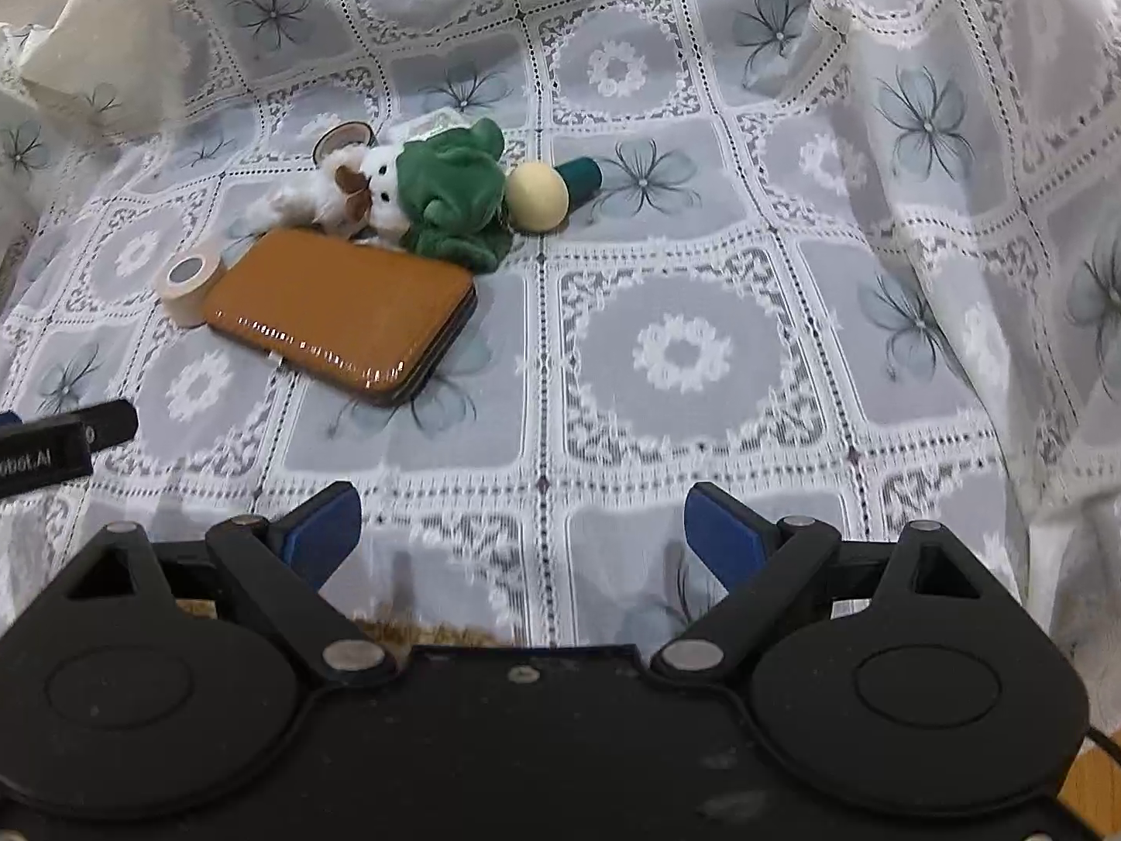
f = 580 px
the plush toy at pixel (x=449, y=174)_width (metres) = 0.05
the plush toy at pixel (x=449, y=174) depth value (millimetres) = 272
